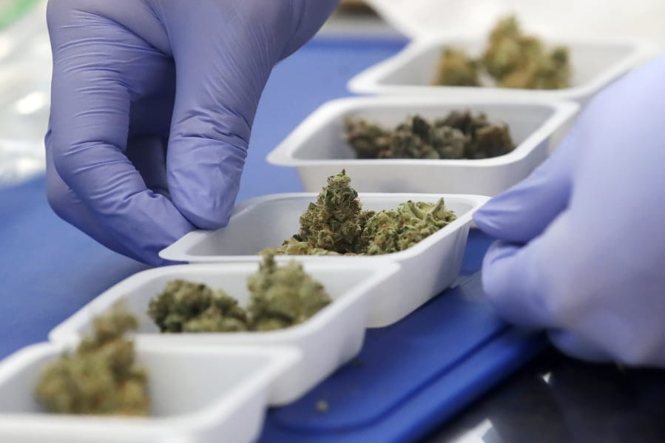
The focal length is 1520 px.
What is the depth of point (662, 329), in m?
0.393
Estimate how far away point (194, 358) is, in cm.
37.2
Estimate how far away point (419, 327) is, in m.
0.434
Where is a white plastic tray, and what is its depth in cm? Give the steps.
Pixel: (309, 335)
Endpoints: (58, 326), (365, 320)
Size in pixels = √((365 − 58)² + (326 − 320)²) = 307 px
Physical size ≈ 8.0 cm
Distance from the camera = focal length × physical size / size in pixels = 1520 × 8.0 / 307 = 39.6 cm
